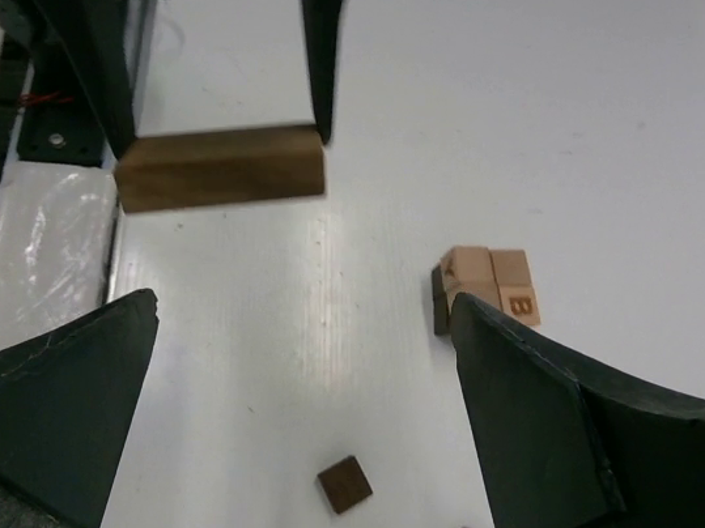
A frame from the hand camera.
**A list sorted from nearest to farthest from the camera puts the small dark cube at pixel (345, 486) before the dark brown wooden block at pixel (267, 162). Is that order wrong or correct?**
wrong

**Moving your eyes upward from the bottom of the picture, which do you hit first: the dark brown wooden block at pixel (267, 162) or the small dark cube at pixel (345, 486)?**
the small dark cube

